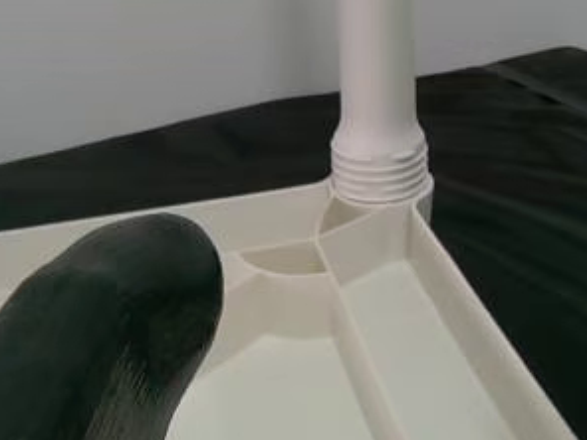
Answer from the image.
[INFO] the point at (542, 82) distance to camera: 60.1 cm
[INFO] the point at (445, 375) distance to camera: 29.7 cm
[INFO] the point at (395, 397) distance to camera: 29.0 cm
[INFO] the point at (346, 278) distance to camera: 34.5 cm
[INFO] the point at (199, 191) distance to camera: 47.9 cm
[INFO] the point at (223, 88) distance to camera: 50.8 cm
